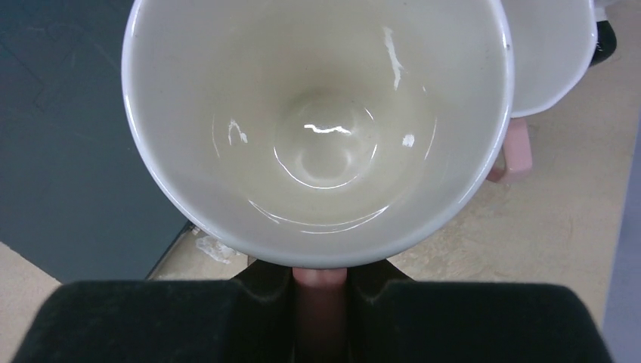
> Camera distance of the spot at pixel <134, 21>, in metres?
I'd estimate 0.064 metres.
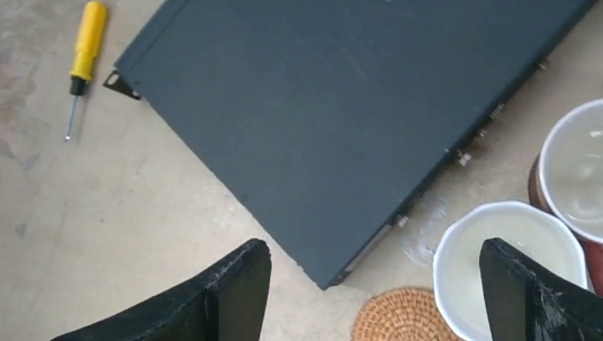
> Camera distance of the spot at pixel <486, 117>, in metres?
I'd estimate 0.349 metres.
